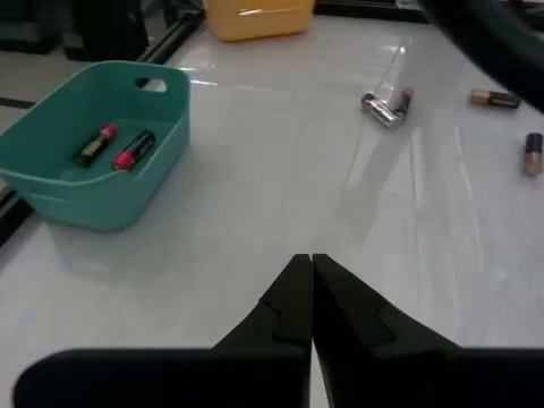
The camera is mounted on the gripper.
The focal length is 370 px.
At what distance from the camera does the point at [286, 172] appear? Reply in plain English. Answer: Around 319 millimeters.
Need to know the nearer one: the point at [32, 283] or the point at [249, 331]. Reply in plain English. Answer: I'd say the point at [249, 331].
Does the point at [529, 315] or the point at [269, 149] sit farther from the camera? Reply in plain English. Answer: Farther: the point at [269, 149]
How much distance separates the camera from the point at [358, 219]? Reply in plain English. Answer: 283 millimeters from the camera.
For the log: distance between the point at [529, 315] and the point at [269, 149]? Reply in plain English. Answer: Roughly 235 millimeters.
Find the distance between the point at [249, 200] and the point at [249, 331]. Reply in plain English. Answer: I get 237 millimeters.
